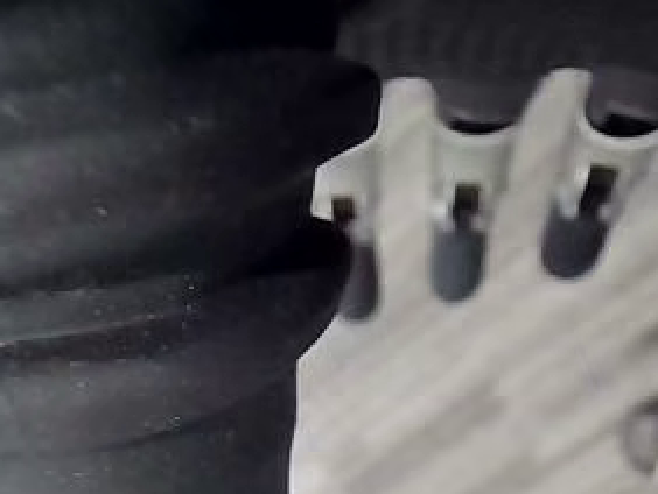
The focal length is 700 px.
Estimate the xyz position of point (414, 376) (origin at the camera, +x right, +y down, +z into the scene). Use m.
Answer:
(0.076, 0.115, 0.618)

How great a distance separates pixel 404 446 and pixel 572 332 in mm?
178

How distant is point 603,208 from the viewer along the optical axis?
17.6 centimetres

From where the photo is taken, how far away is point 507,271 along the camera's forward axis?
0.598 meters

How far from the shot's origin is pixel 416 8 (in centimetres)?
9.1

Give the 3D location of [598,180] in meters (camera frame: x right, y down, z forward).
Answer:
(0.063, -0.016, 0.166)

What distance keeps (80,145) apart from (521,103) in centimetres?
9.3

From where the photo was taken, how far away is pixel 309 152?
6.7 centimetres

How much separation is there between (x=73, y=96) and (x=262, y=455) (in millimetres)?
37

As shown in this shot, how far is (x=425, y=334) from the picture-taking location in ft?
2.039

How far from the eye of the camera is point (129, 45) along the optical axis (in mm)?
55

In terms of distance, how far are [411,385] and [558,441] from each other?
0.463ft

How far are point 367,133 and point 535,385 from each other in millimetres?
524

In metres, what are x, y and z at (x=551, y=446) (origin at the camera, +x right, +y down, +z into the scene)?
(0.181, 0.160, 0.539)

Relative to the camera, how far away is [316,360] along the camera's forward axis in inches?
26.51

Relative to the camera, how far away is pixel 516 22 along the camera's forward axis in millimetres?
97

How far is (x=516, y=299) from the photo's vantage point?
1.926 feet
